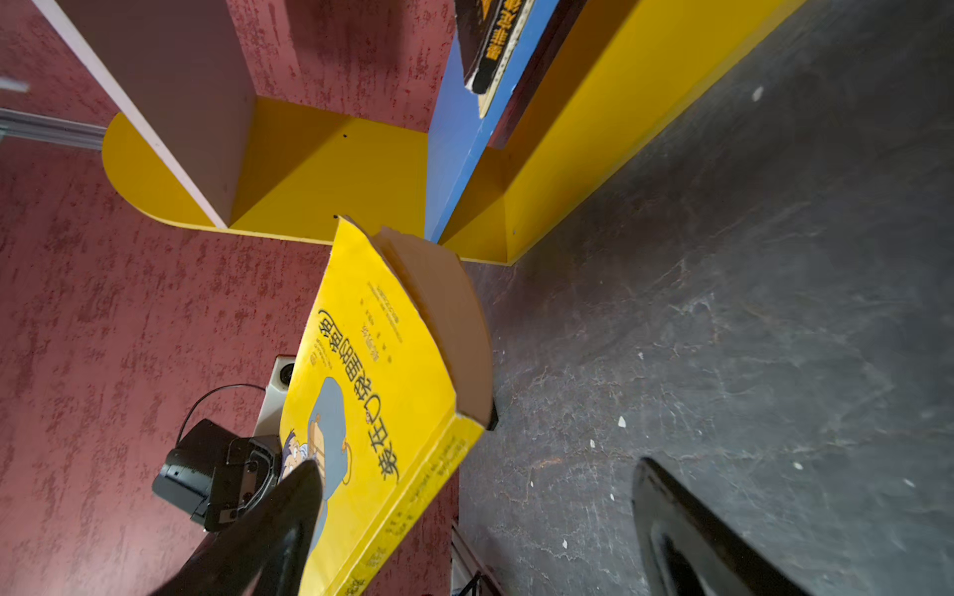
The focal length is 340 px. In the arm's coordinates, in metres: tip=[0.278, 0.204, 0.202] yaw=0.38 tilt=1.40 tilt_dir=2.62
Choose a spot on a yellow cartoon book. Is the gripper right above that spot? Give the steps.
Yellow cartoon book: at (389, 402)
Where the gripper would land: (889, 465)
Offset right in the picture ~ -0.061 m
Offset up in the picture ~ 0.027 m
Picture right, in the arm's axes = (cos(yaw), sin(yaw)) = (cos(0.38), sin(0.38)) = (0.929, 0.371)
Picture up, in the arm's axes = (-sin(yaw), cos(yaw)) = (-0.371, 0.929)
Move = offset right * picture right + offset up * picture up = -0.061 * (0.929, 0.371) + 0.027 * (-0.371, 0.929) = (-0.067, 0.002) m
Target = tip + move = (0.278, 0.204) + (-0.067, 0.002) = (0.211, 0.206) m
Distance to move = sqrt((-0.067)**2 + 0.002**2) = 0.067 m
Lined up (within 0.02 m)? 0.067 >= 0.02, so no
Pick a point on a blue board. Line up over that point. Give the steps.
Blue board: at (465, 129)
Where the gripper would land: (889, 465)
Offset right in the picture ~ -0.123 m
Offset up in the picture ~ 0.268 m
Picture right, in the arm's axes = (cos(yaw), sin(yaw)) = (cos(0.38), sin(0.38)) = (0.929, 0.371)
Picture up, in the arm's axes = (-sin(yaw), cos(yaw)) = (-0.371, 0.929)
Move = offset right * picture right + offset up * picture up = -0.123 * (0.929, 0.371) + 0.268 * (-0.371, 0.929) = (-0.214, 0.203) m
Target = tip + move = (0.278, 0.204) + (-0.214, 0.203) = (0.064, 0.407) m
Distance to move = sqrt((-0.214)**2 + 0.203**2) = 0.295 m
Lined up before moving (within 0.02 m)? 0.295 >= 0.02, so no
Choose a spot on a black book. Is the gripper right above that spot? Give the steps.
Black book: at (492, 38)
Where the gripper would land: (889, 465)
Offset right in the picture ~ -0.016 m
Offset up in the picture ~ 0.221 m
Picture right, in the arm's axes = (cos(yaw), sin(yaw)) = (cos(0.38), sin(0.38)) = (0.929, 0.371)
Picture up, in the arm's axes = (-sin(yaw), cos(yaw)) = (-0.371, 0.929)
Move = offset right * picture right + offset up * picture up = -0.016 * (0.929, 0.371) + 0.221 * (-0.371, 0.929) = (-0.097, 0.199) m
Target = tip + move = (0.278, 0.204) + (-0.097, 0.199) = (0.181, 0.403) m
Distance to move = sqrt((-0.097)**2 + 0.199**2) = 0.221 m
Lined up (within 0.02 m)? 0.221 >= 0.02, so no
